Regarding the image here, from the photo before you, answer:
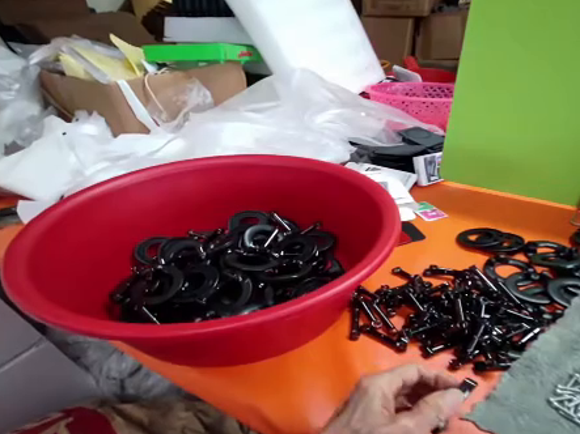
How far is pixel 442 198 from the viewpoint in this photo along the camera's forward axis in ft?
2.031

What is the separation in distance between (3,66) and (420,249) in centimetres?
81.7

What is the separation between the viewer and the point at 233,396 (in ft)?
1.160

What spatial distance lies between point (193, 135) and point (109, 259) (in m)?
0.336

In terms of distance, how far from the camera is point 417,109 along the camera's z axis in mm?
828

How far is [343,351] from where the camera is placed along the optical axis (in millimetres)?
376

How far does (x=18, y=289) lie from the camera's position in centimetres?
32.2

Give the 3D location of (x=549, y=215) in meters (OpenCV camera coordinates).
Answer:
(0.371, -0.003, 0.550)

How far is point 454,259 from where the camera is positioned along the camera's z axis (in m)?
0.475

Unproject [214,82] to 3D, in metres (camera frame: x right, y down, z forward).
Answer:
(-0.138, -0.337, 0.805)

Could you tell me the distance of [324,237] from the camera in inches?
19.61

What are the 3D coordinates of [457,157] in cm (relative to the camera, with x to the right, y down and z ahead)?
(25.9, -12.1, 61.1)

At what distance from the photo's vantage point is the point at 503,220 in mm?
548

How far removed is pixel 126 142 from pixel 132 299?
42.0 centimetres

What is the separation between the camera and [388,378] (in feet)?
0.839
